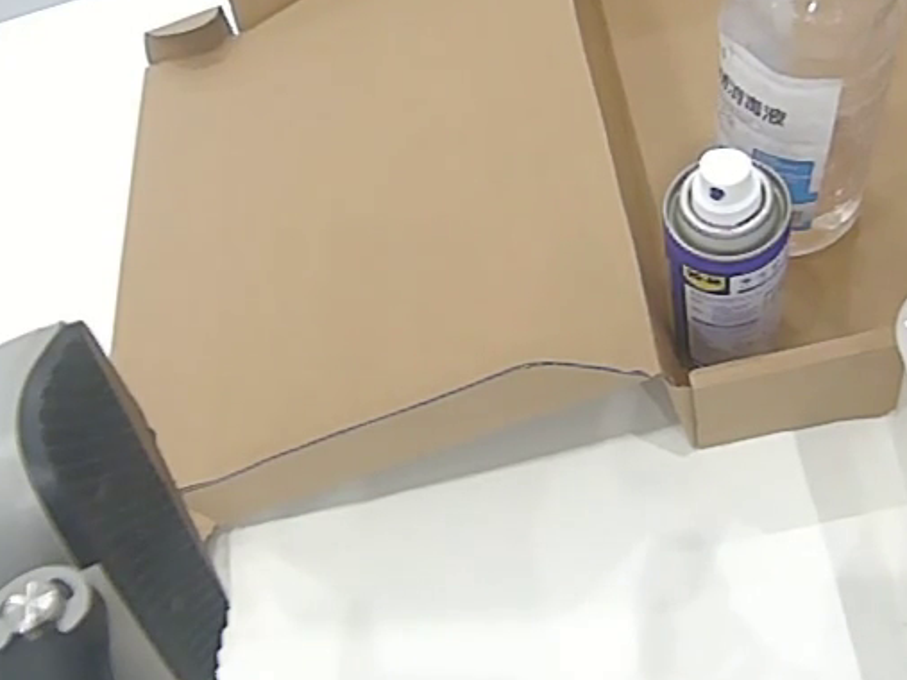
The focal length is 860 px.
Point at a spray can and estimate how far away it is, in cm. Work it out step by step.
Location: (723, 210)
Edges: (668, 255), (786, 255)
Span in pixels = 786 − 668 = 118 px
Physical span ≈ 4.1 cm
Depth = focal length × physical span ÷ span in pixels = 860 × 4.1 ÷ 118 = 29.9 cm
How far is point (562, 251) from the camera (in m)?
0.34
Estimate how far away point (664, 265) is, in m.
0.38
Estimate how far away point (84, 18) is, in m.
0.57
